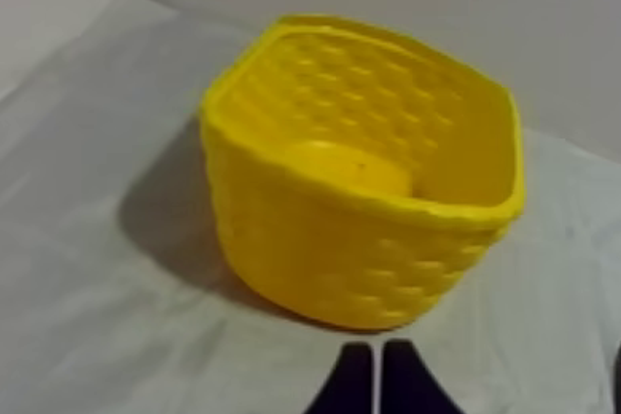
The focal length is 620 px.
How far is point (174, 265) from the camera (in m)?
0.38
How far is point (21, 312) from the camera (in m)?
0.32
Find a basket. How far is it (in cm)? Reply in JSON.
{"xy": [363, 132], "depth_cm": 52.8}
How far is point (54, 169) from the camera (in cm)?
41.7
